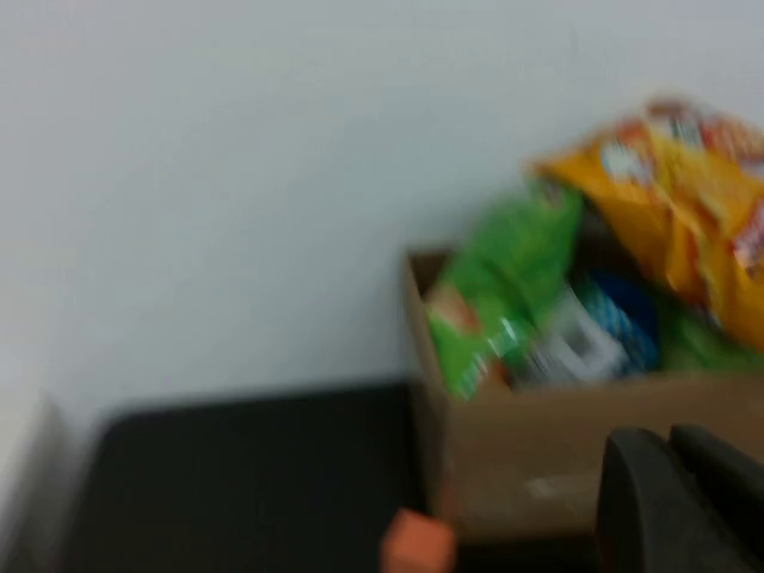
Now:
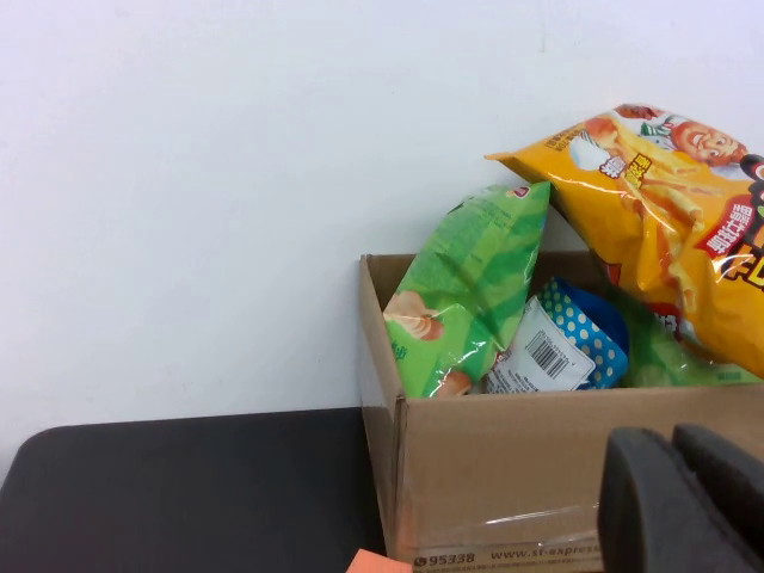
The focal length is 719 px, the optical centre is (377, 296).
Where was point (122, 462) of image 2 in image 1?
[194, 444]
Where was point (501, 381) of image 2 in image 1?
[538, 364]
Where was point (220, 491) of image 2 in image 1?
[284, 468]
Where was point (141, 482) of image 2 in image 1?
[213, 462]
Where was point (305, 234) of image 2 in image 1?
[348, 231]
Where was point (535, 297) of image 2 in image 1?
[570, 289]
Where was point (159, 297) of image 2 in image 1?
[216, 295]
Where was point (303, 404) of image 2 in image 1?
[354, 381]
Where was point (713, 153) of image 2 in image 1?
[743, 152]
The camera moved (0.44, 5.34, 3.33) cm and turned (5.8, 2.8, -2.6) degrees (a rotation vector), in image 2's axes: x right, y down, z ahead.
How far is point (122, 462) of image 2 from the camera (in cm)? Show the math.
Match in image 1: (194, 444)
Lens distortion: small
With the camera's turn undone = (194, 444) rotated by (-5.8, -2.8, 2.6) degrees = (142, 515)
Disparity in y = 515 - 462 = 53 px
Pixels from centre = 515 - 296 = 219 px
Depth = (focal length · move down - pixels from centre · move ahead) / disparity = (719 · 5.34 - 219 · 3.33) / 53 = (3839.46 - 729.27) / 53 = 3110.19 / 53 = 58.7 cm
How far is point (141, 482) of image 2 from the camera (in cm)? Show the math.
Match in image 1: (213, 462)
Lens distortion: small
With the camera's turn undone = (213, 462) rotated by (-5.8, -2.8, 2.6) degrees = (161, 535)
Disparity in y = 535 - 482 = 53 px
Pixels from centre = 535 - 296 = 239 px
Depth = (focal length · move down - pixels from centre · move ahead) / disparity = (719 · 5.34 - 239 · 3.33) / 53 = (3839.46 - 795.87) / 53 = 3043.59 / 53 = 57.4 cm
